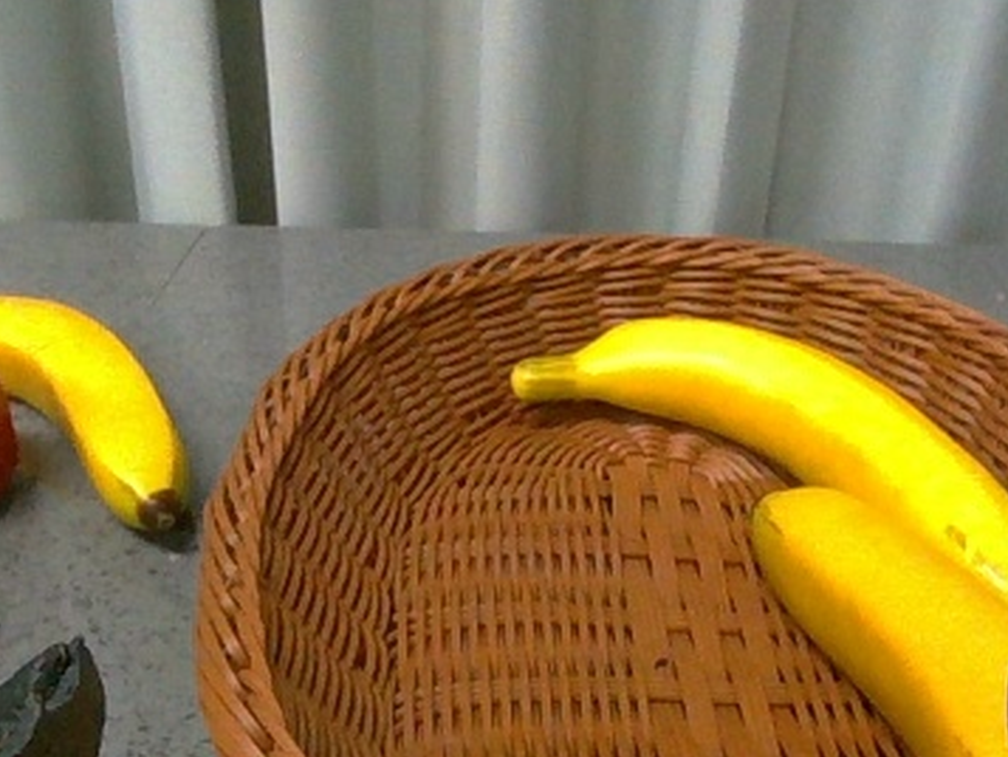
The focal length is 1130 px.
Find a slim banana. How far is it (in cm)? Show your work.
Location: (63, 362)
Edge pixels: (48, 417), (121, 342)
Apparent size = √((121 - 48)² + (417 - 342)²) = 105 px
Physical size ≈ 3.8 cm
Distance = focal length × physical size / apparent size = 1130 × 3.8 / 105 = 40.9 cm
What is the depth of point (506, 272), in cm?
41.0
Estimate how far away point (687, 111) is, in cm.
61.5
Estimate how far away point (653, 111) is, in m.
0.63
